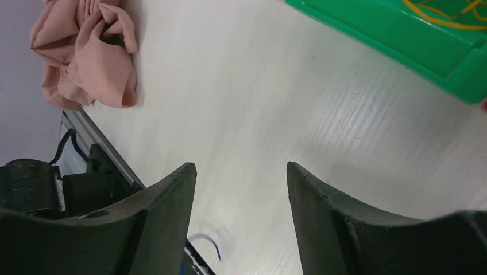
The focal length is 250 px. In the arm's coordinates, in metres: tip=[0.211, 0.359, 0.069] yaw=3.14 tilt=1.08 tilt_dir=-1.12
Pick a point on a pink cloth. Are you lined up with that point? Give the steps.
Pink cloth: pixel (83, 42)
Where the gripper would land if lowered vertically: (290, 161)
Offset right in the picture: about -0.281 m
Offset up in the picture: about 0.154 m
Picture right, in the arm's axes = (cos(yaw), sin(yaw)) = (cos(3.14), sin(3.14)) = (-1.000, 0.002)
Picture up, in the arm's axes = (-sin(yaw), cos(yaw)) = (-0.002, -1.000)
Move = offset right * picture right + offset up * picture up = -0.281 * (-1.000, 0.002) + 0.154 * (-0.002, -1.000) = (0.281, -0.155) m
Goal = tip + move = (0.211, 0.359) + (0.281, -0.155) = (0.492, 0.204) m
Distance to move = sqrt(0.281^2 + (-0.155)^2) = 0.321 m
Lined up (within 0.02 m)? 0.321 >= 0.02, so no
